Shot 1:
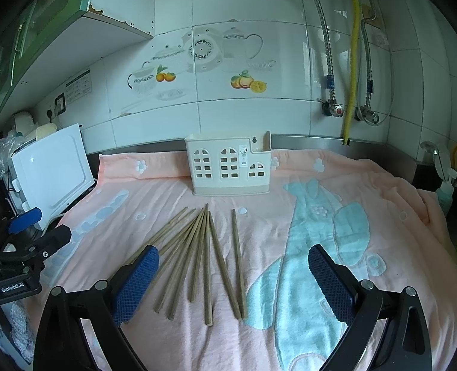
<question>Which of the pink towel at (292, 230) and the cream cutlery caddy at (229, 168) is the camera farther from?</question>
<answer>cream cutlery caddy</answer>
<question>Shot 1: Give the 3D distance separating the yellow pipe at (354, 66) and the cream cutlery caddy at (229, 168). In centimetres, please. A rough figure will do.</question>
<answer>46</answer>
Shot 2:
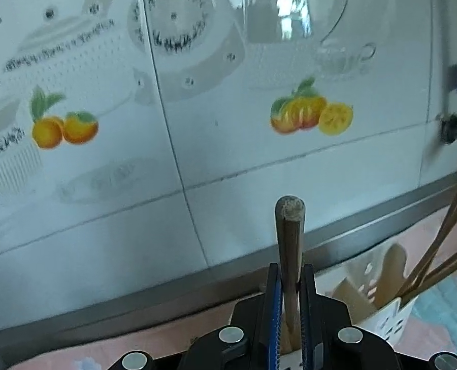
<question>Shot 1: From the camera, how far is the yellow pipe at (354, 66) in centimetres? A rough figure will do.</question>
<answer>34</answer>
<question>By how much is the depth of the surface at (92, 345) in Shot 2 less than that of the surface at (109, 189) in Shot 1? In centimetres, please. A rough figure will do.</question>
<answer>20</answer>
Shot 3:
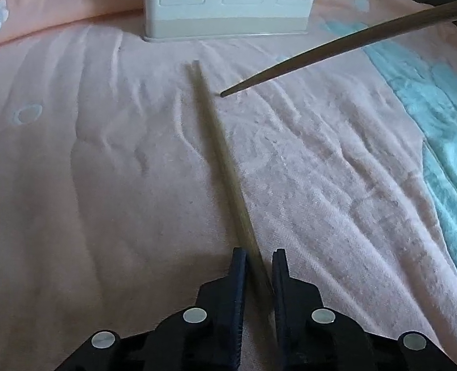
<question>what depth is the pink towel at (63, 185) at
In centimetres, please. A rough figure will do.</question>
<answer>15</answer>
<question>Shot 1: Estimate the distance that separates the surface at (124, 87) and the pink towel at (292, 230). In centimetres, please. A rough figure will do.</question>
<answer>64</answer>
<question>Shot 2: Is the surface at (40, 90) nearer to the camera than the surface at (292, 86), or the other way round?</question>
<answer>surface at (40, 90)</answer>
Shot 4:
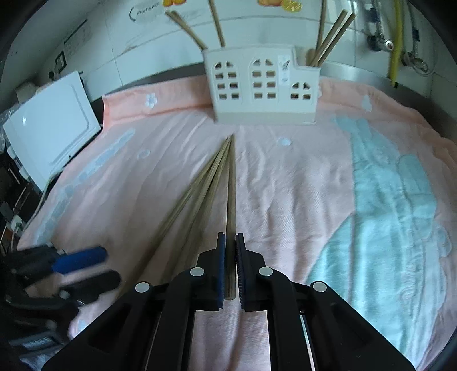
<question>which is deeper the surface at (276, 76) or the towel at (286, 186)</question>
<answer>surface at (276, 76)</answer>
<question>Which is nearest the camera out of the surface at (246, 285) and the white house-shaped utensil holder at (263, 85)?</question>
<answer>surface at (246, 285)</answer>
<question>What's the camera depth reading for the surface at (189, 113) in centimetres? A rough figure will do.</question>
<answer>37</answer>
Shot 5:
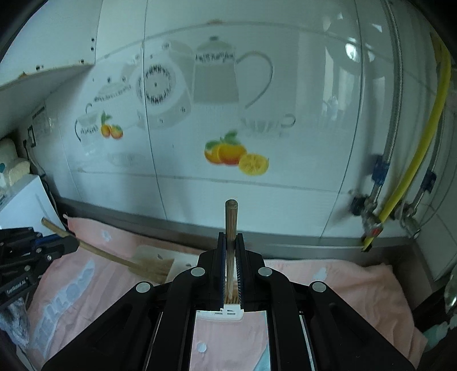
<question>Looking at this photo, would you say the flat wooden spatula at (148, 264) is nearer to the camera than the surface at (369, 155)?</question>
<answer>No</answer>
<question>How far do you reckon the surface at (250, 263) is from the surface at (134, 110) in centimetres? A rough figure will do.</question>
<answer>29</answer>
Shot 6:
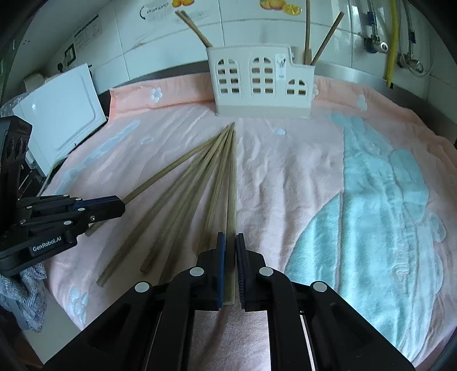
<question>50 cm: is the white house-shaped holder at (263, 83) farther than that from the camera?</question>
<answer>No</answer>
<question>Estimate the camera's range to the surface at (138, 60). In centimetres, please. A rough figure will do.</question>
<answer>37</answer>
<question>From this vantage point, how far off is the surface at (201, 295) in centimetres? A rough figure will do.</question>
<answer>7</answer>
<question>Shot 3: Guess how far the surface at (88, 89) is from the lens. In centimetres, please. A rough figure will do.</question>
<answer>21</answer>
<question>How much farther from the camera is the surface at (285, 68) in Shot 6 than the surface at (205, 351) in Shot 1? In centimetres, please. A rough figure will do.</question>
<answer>9</answer>
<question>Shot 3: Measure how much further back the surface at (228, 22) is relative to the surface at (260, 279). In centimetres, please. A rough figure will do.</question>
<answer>15</answer>
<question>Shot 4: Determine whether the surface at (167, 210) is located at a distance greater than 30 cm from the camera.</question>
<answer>No</answer>
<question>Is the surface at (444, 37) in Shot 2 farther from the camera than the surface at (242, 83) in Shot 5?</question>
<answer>Yes</answer>
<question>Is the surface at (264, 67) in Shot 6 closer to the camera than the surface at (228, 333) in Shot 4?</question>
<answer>No</answer>
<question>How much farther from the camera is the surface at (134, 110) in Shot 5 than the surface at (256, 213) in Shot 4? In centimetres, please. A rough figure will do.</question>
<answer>8</answer>
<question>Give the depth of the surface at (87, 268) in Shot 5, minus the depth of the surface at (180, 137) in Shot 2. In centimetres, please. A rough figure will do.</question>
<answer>6</answer>
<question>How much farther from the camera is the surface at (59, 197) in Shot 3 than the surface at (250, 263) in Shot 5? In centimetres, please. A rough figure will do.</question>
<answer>5</answer>
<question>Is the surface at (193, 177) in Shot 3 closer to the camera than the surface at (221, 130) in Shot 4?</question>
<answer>Yes</answer>
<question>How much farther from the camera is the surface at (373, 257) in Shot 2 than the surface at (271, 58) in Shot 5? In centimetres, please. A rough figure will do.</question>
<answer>13</answer>
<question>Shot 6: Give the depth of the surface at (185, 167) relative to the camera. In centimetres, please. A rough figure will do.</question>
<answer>21</answer>
